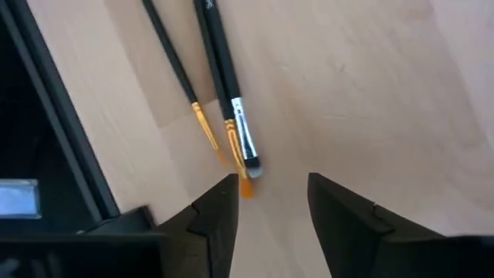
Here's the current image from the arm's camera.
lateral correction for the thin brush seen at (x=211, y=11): left
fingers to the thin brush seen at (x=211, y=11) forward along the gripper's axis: 4 centimeters
